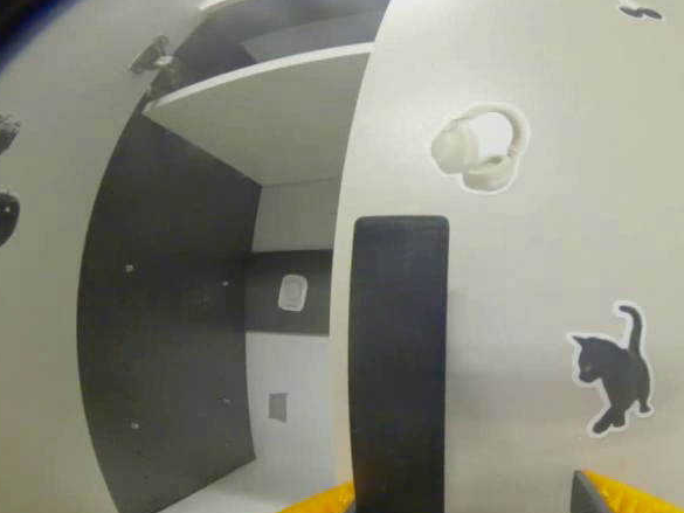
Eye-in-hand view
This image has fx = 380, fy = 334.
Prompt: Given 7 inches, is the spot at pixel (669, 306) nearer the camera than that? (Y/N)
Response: Y

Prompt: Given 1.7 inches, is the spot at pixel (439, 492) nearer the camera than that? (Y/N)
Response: N

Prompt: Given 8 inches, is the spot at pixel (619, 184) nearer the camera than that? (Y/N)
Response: Y

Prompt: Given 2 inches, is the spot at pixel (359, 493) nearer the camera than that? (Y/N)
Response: N

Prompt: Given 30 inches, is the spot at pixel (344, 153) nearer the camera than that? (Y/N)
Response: Y

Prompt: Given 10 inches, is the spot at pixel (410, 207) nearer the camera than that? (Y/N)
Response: Y

